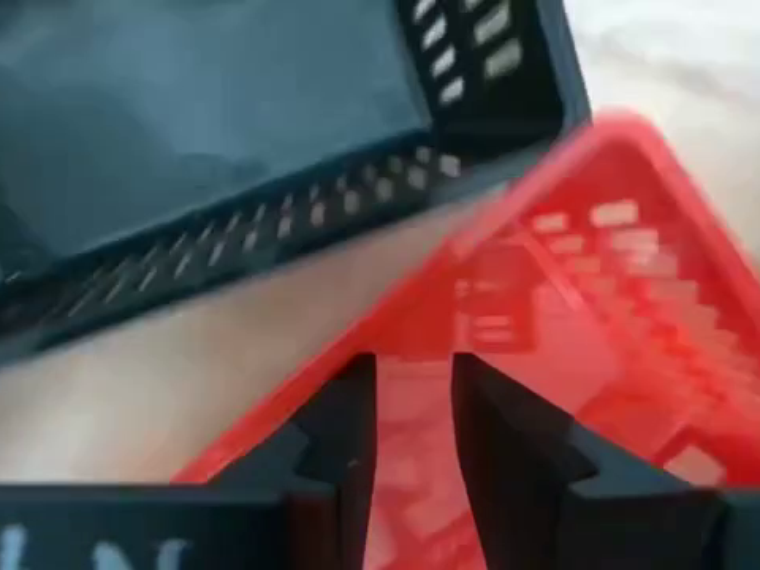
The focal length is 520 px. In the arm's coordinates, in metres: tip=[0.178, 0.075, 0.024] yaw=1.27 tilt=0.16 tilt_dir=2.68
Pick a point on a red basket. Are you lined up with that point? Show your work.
Red basket: pixel (578, 333)
Where the gripper would land: (405, 325)
Gap right in the image ≈ 0.049 m
Gap up in the image ≈ -0.003 m
Image right, in the arm's axes = (cos(yaw), sin(yaw)) = (cos(1.27), sin(1.27)) = (0.296, 0.955)
Image up, in the arm's axes = (-sin(yaw), cos(yaw)) = (-0.955, 0.296)
Move = gap right × image right + gap up × image up = 0.049 × (0.296, 0.955) + (-0.003) × (-0.955, 0.296) = (0.017, 0.046) m
Goal = tip + move = (0.178, 0.075) + (0.017, 0.046) = (0.195, 0.121) m
Length of the move = √(0.017² + 0.046²) = 0.049 m
Lined up (within 0.02 m)? 0.049 ≥ 0.02, so no
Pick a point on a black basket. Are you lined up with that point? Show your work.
Black basket: pixel (181, 127)
Where the gripper would land: (405, 325)
Gap right in the image ≈ -0.059 m
Gap up in the image ≈ 0.053 m
Image right, in the arm's axes = (cos(yaw), sin(yaw)) = (cos(1.27), sin(1.27)) = (0.296, 0.955)
Image up, in the arm's axes = (-sin(yaw), cos(yaw)) = (-0.955, 0.296)
Move = gap right × image right + gap up × image up = -0.059 × (0.296, 0.955) + 0.053 × (-0.955, 0.296) = (-0.068, -0.041) m
Goal = tip + move = (0.178, 0.075) + (-0.068, -0.041) = (0.110, 0.034) m
Length of the move = √((-0.068)² + (-0.041)²) = 0.079 m
Lined up (within 0.02 m)? 0.079 ≥ 0.02, so no
